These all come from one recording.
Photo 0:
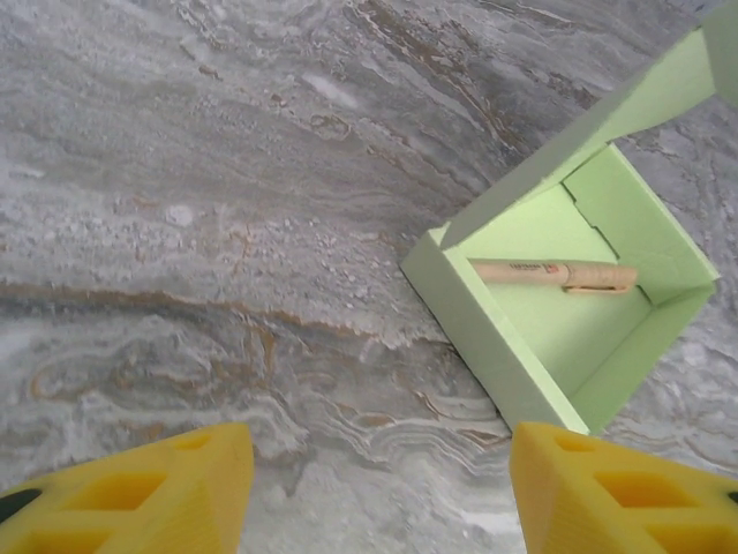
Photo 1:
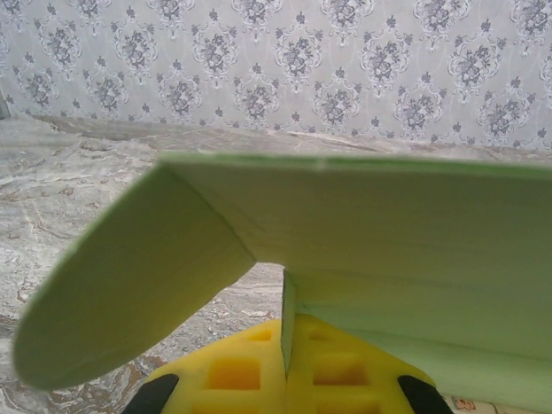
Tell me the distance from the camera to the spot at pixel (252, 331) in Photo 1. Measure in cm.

approximately 8.1cm

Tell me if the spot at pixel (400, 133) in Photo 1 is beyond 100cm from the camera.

no

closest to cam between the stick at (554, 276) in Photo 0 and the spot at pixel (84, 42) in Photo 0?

the spot at pixel (84, 42) in Photo 0

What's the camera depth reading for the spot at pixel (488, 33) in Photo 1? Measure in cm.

approximately 43.1cm

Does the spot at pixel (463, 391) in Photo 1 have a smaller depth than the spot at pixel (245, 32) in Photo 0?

yes

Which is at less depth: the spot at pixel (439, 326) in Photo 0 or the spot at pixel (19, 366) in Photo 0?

the spot at pixel (19, 366) in Photo 0

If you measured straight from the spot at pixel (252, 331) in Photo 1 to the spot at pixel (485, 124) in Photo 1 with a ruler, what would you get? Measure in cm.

approximately 52.5cm

